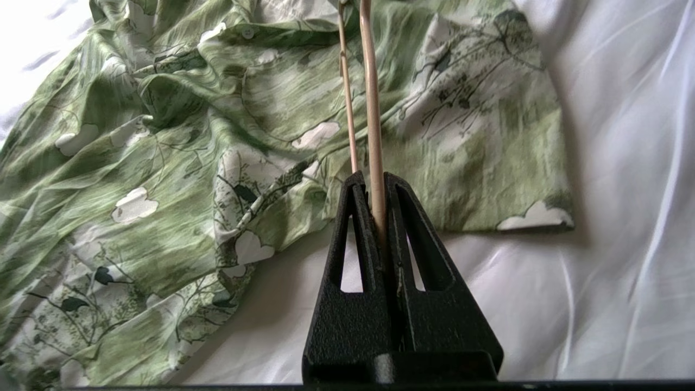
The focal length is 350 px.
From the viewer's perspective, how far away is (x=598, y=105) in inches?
9.48

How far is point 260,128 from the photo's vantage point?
310mm

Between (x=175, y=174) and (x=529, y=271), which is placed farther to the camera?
(x=175, y=174)

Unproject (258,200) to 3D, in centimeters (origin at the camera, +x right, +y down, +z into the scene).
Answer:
(-6.7, 0.3, 26.2)

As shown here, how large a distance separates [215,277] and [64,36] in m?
0.462

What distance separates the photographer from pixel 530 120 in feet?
0.805

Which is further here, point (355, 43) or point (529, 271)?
point (355, 43)

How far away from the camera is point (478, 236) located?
0.236 m

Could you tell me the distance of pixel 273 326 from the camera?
25.3cm

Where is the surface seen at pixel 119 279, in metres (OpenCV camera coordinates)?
(-0.189, 0.069, 0.286)

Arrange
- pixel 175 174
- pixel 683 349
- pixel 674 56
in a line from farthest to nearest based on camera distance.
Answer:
1. pixel 175 174
2. pixel 674 56
3. pixel 683 349

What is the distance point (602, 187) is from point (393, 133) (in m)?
0.146

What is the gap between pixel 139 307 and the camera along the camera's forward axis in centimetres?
28.3

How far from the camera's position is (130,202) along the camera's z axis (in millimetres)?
323

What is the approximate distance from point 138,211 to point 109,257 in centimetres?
4.6

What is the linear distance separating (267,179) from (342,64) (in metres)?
0.127

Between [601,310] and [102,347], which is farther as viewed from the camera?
[102,347]

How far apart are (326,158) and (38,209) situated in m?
0.294

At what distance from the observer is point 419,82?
26.9 cm

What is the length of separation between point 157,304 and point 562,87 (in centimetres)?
35.2

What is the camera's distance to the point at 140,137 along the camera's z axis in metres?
0.360

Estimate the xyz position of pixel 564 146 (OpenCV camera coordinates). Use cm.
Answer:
(14.8, -3.4, 23.2)

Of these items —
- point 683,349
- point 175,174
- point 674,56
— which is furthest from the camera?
point 175,174
